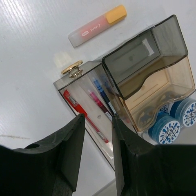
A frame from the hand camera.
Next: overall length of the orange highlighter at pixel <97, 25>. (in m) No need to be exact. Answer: Lengthwise, the orange highlighter at pixel <97, 25> comes in at around 0.12 meters.
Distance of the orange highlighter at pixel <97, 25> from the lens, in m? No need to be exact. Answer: The z-distance from the camera to the orange highlighter at pixel <97, 25> is 0.28 meters.
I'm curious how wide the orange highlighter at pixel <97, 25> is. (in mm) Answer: The physical width of the orange highlighter at pixel <97, 25> comes out to 25 millimeters.
